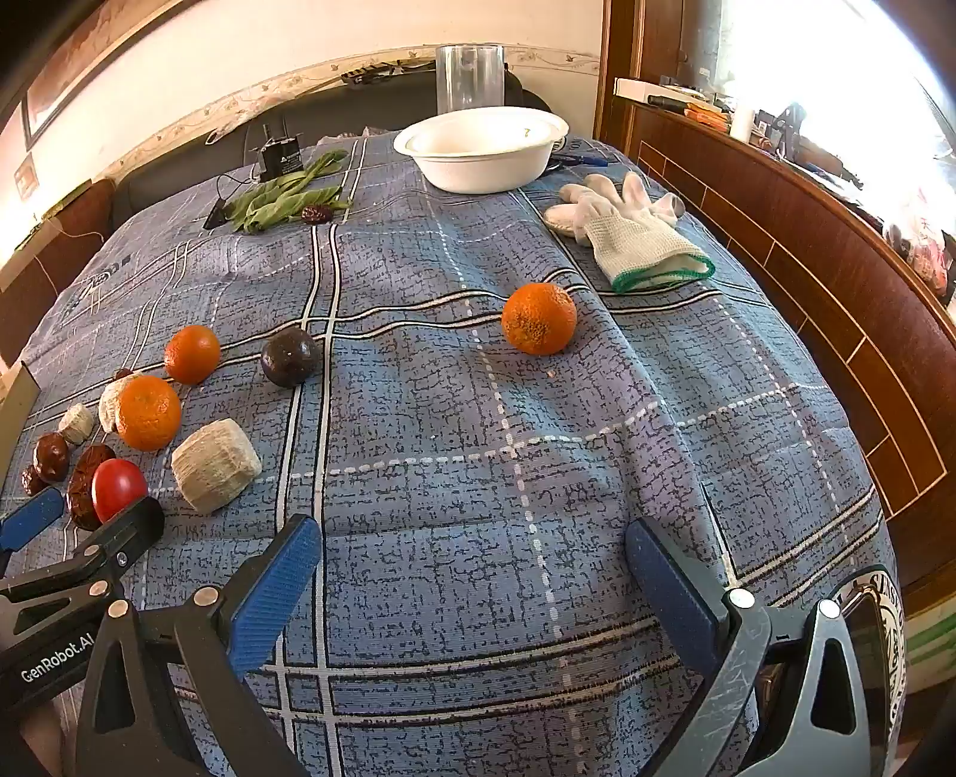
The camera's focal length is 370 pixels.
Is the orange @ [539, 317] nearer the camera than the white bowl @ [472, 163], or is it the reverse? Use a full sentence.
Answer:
Between the white bowl @ [472, 163] and the orange @ [539, 317], the nearer to the camera turns out to be the orange.
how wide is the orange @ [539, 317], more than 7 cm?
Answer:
No
